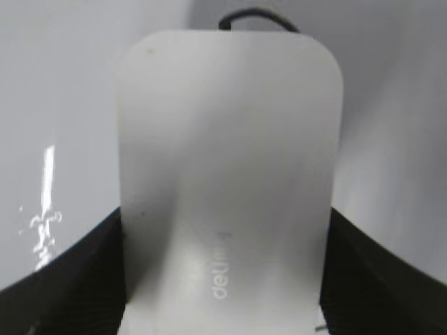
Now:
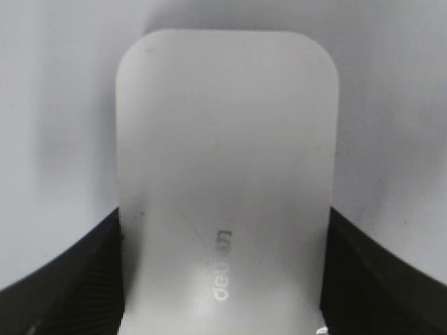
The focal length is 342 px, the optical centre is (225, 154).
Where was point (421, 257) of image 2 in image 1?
out of view
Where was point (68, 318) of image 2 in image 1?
on the gripper
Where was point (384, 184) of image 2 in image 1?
out of view
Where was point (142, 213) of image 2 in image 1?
moved
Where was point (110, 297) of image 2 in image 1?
on the gripper
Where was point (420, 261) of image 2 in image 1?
out of view
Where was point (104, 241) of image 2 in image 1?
on the gripper
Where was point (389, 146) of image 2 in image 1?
out of view
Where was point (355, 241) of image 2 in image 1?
on the gripper
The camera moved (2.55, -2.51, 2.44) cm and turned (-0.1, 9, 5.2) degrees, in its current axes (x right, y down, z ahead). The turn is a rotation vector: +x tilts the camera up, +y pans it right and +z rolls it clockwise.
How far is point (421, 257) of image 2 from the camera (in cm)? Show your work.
Same point in image 1: out of view, so can't triangulate
Depth by eye ≈ 14.6 cm
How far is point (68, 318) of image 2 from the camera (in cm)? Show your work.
Same point in image 1: it moves with the camera, so can't triangulate
Depth by eye ≈ 7.0 cm
